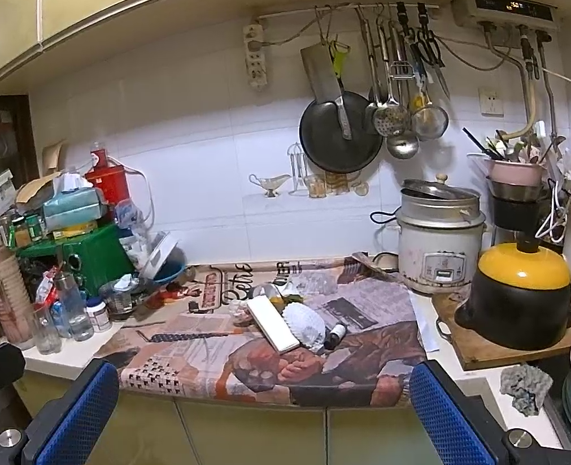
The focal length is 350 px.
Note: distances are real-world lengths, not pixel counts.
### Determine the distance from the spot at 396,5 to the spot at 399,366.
91.4cm

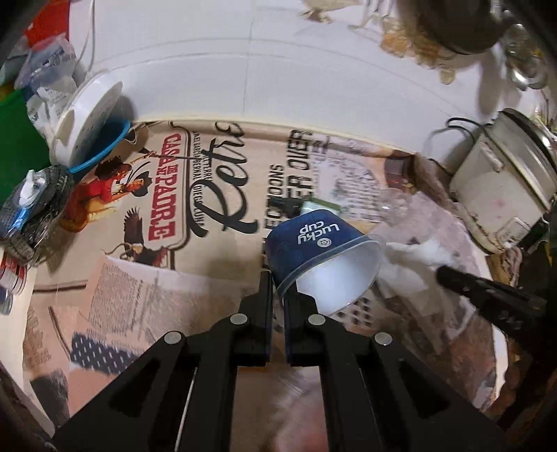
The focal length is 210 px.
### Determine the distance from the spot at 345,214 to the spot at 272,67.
26.6cm

